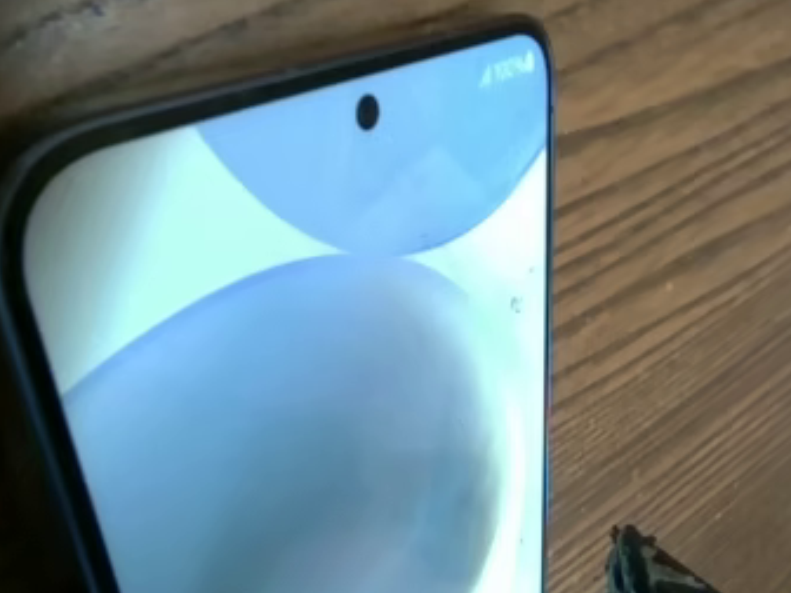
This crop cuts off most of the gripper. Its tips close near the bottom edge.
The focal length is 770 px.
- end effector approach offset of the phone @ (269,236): 0.006 metres
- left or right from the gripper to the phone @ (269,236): left
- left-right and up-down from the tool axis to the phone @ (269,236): left 0.012 metres; up 0.043 metres
